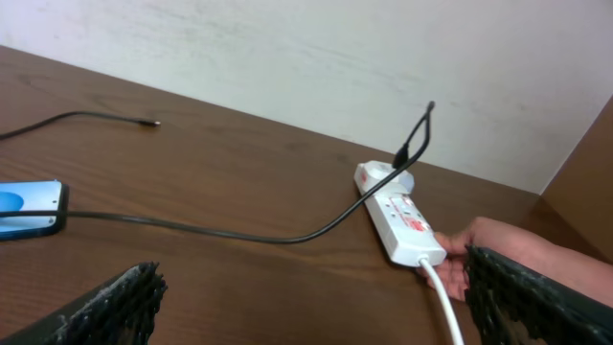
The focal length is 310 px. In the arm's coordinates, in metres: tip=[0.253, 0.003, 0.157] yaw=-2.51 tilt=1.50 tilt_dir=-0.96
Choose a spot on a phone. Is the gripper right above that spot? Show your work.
Phone: pixel (41, 195)
Going straight down, the gripper lands: below the picture
Offset right in the picture ≈ -0.216 m
Offset up in the picture ≈ 0.174 m
Picture right, in the arm's axes = (cos(yaw), sin(yaw)) = (cos(-2.51), sin(-2.51)) = (-0.807, -0.590)
Picture up, in the arm's axes = (-sin(yaw), cos(yaw)) = (0.590, -0.807)
Move = offset right × picture right + offset up × picture up = -0.216 × (-0.807, -0.590) + 0.174 × (0.590, -0.807) = (0.277, -0.013) m
Goal = tip + move = (0.253, 0.003) + (0.277, -0.013) = (0.530, -0.010) m
Distance to move = √(0.277² + (-0.013)²) = 0.277 m
Lined up (within 0.02 m)? 0.277 ≥ 0.02, so no
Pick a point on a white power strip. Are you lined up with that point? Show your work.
White power strip: pixel (412, 244)
Going straight down, the gripper lands: below the picture
Offset right in the picture ≈ 0.145 m
Offset up in the picture ≈ 0.176 m
Picture right, in the arm's axes = (cos(yaw), sin(yaw)) = (cos(-2.51), sin(-2.51)) = (-0.807, -0.590)
Picture up, in the arm's axes = (-sin(yaw), cos(yaw)) = (0.590, -0.807)
Move = offset right × picture right + offset up × picture up = 0.145 × (-0.807, -0.590) + 0.176 × (0.590, -0.807) = (-0.013, -0.228) m
Goal = tip + move = (0.253, 0.003) + (-0.013, -0.228) = (0.240, -0.225) m
Distance to move = √((-0.013)² + (-0.228)²) = 0.228 m
Lined up (within 0.02 m)? 0.228 ≥ 0.02, so no
